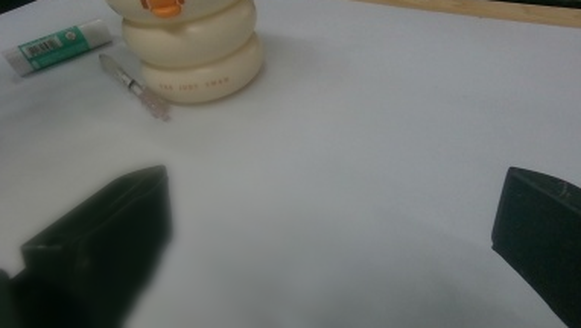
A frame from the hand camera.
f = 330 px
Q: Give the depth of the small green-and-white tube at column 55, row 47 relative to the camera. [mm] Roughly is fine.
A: Approx. 337 millimeters
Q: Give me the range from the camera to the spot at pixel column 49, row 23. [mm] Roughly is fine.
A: Approx. 433 millimeters
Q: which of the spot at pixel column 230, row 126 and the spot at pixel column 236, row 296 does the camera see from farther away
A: The spot at pixel column 230, row 126
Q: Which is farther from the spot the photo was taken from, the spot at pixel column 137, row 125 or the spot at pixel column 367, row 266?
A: The spot at pixel column 137, row 125
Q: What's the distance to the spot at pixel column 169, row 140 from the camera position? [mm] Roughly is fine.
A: Approx. 244 millimeters
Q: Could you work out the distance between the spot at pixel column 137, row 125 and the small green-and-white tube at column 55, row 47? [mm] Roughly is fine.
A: Approx. 166 millimeters
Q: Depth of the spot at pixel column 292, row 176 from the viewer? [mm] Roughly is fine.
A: Approx. 207 millimeters
